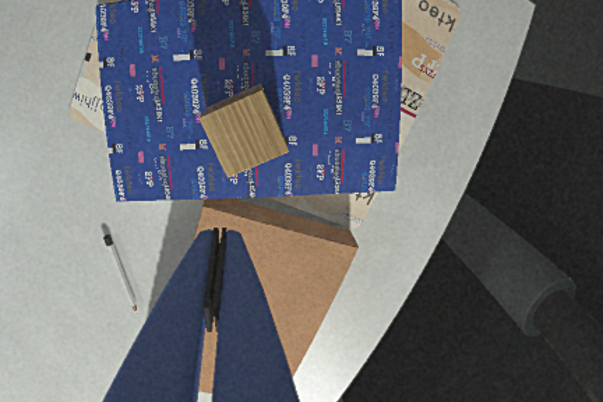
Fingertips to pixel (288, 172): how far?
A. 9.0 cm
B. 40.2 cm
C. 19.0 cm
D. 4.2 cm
C
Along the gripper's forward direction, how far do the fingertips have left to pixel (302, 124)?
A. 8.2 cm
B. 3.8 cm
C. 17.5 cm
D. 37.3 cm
C
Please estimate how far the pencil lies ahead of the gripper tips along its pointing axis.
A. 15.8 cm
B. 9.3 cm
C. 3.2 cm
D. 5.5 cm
A
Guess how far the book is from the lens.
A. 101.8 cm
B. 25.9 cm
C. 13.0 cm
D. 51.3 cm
B
